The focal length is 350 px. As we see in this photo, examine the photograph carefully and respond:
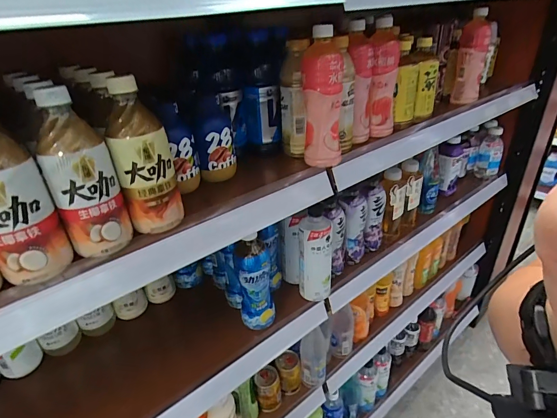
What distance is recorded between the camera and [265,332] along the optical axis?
0.667 metres

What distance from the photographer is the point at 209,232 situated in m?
0.454

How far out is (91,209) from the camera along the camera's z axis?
1.236ft

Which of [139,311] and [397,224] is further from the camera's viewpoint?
[397,224]

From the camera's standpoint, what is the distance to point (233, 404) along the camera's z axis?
0.729m

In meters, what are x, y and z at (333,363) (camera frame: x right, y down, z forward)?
(0.148, 0.416, 0.933)

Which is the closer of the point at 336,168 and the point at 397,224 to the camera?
the point at 336,168

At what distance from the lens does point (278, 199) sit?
52.1 centimetres

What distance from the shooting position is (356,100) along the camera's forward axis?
0.623 meters

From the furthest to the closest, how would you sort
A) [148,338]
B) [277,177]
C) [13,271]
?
[148,338] → [277,177] → [13,271]

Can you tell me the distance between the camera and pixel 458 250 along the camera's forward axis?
123.1cm

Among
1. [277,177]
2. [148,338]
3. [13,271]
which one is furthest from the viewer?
[148,338]

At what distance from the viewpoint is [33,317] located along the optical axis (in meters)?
0.359

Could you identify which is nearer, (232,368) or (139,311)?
(232,368)

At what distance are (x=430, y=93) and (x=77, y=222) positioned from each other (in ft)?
2.287

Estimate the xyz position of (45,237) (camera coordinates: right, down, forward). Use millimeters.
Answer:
(-241, 30, 360)

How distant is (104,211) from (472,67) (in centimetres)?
85.1

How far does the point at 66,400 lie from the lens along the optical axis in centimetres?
66.3

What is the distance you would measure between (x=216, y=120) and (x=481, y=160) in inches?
41.02

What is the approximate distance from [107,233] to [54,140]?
112 mm

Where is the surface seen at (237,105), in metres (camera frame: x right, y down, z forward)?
(-0.070, -0.178, 0.599)

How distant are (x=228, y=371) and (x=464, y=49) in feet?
2.842

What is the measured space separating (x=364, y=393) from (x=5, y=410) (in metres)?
0.892
